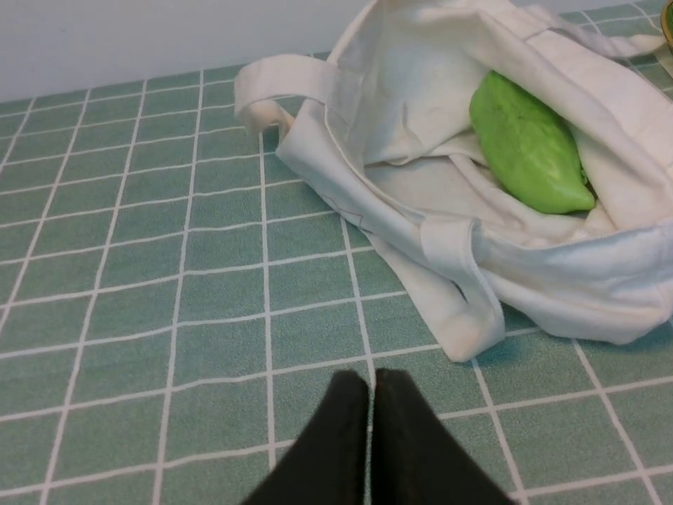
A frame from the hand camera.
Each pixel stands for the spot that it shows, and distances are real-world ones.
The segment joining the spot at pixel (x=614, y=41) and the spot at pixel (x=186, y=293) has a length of 35 cm.
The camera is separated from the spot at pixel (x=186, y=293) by 34 cm.
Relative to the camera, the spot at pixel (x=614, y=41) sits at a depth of 45 cm.
